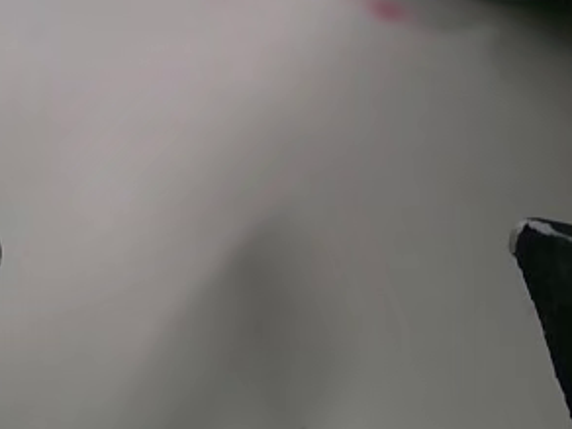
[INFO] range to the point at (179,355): 15.8 cm
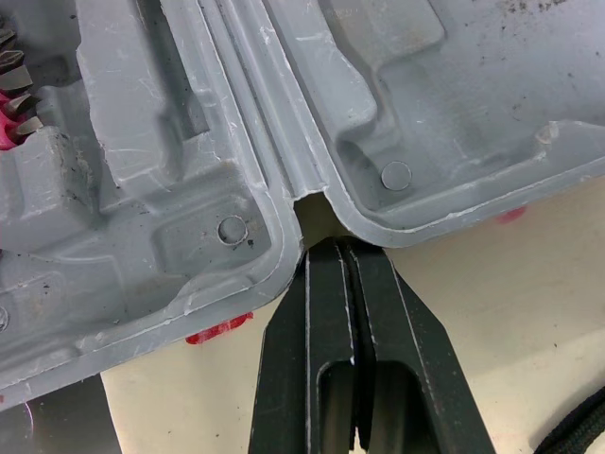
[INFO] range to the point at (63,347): 8.3 cm
